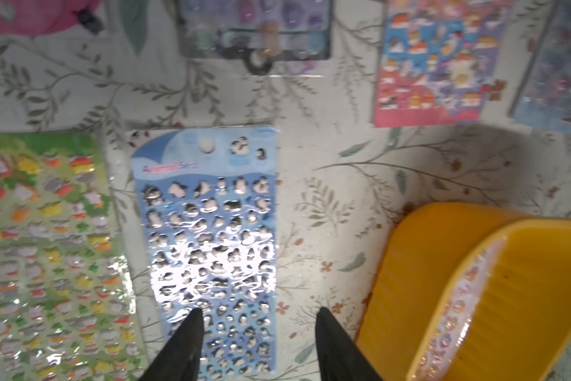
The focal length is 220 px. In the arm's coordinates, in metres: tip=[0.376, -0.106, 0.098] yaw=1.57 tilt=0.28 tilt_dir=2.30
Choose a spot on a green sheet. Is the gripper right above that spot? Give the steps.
Green sheet: pixel (30, 253)
Where the gripper would land: (236, 234)
Gap right in the image ≈ -0.138 m
Gap up in the image ≈ 0.000 m
Image right, in the arm's axes = (cos(yaw), sin(yaw)) = (cos(1.57), sin(1.57)) = (0.001, 1.000)
Image up, in the arm's axes = (-sin(yaw), cos(yaw)) = (-1.000, 0.001)
Move = gap right × image right + gap up × image up = -0.138 × (0.001, 1.000) + 0.000 × (-1.000, 0.001) = (0.000, -0.138) m
Target = tip + move = (0.376, -0.106) + (0.000, -0.138) = (0.376, -0.244) m
Distance to move = √(0.000² + (-0.138)²) = 0.138 m
Lined up (within 0.02 m)? 0.138 ≥ 0.02, so no
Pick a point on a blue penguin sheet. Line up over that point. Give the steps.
Blue penguin sheet: pixel (212, 220)
Where the gripper would land: (236, 234)
Gap right in the image ≈ -0.018 m
Gap up in the image ≈ 0.012 m
Image right, in the arm's axes = (cos(yaw), sin(yaw)) = (cos(1.57), sin(1.57)) = (0.001, 1.000)
Image up, in the arm's axes = (-sin(yaw), cos(yaw)) = (-1.000, 0.001)
Move = gap right × image right + gap up × image up = -0.018 × (0.001, 1.000) + 0.012 × (-1.000, 0.001) = (-0.012, -0.018) m
Target = tip + move = (0.376, -0.106) + (-0.012, -0.018) = (0.364, -0.124) m
Distance to move = √((-0.012)² + (-0.018)²) = 0.022 m
Lined up to begin with (within 0.02 m)? 0.022 ≥ 0.02, so no
